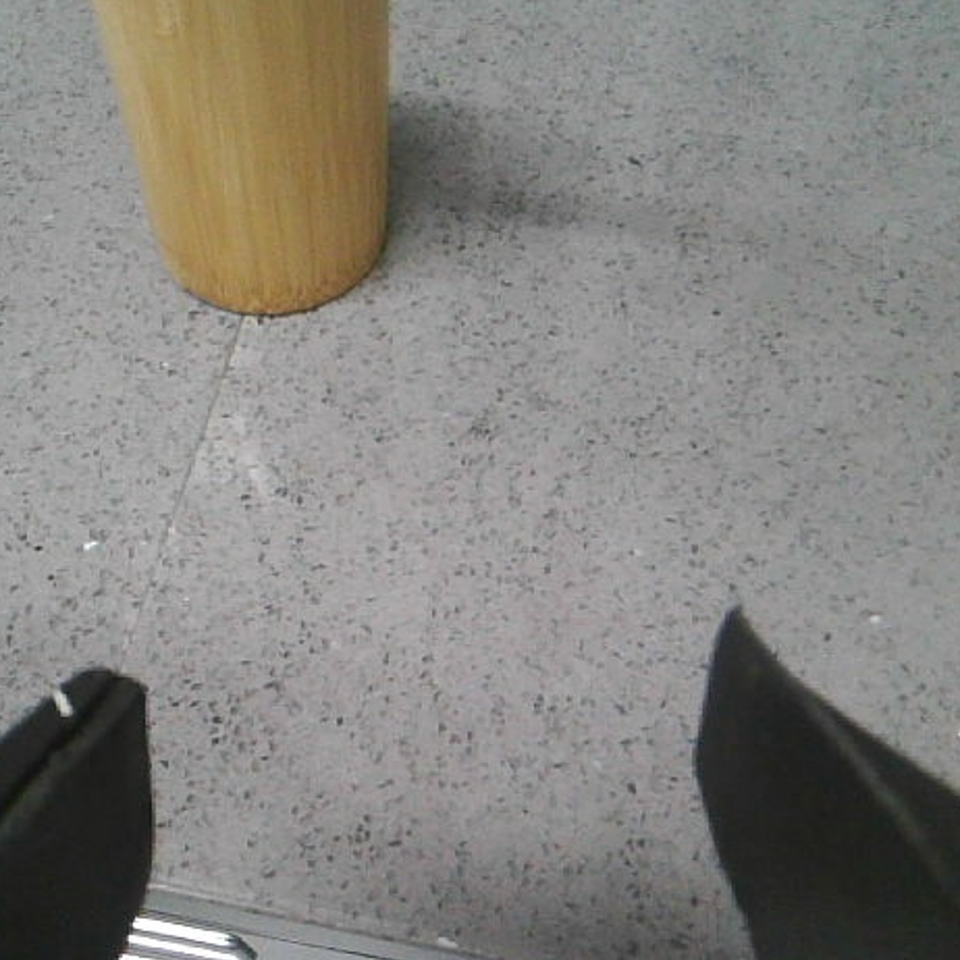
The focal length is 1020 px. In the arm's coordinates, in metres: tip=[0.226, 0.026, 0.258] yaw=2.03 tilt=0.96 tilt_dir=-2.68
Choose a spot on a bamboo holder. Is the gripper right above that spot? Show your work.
Bamboo holder: at (250, 82)
Spot straight below the gripper: (433, 952)
Gap right in the picture ≈ -0.041 m
Gap up in the picture ≈ 0.189 m
Picture right, in the arm's axes = (cos(yaw), sin(yaw)) = (cos(2.03), sin(2.03)) = (-0.443, 0.896)
Picture up, in the arm's axes = (-sin(yaw), cos(yaw)) = (-0.896, -0.443)
Move = gap right · picture right + gap up · picture up = -0.041 · (-0.443, 0.896) + 0.189 · (-0.896, -0.443) = (-0.151, -0.120) m
Goal = tip + move = (0.226, 0.026) + (-0.151, -0.120) = (0.075, -0.094) m
Length of the move = √((-0.151)² + (-0.120)²) = 0.193 m
Lined up (within 0.02 m)? 0.193 ≥ 0.02, so no
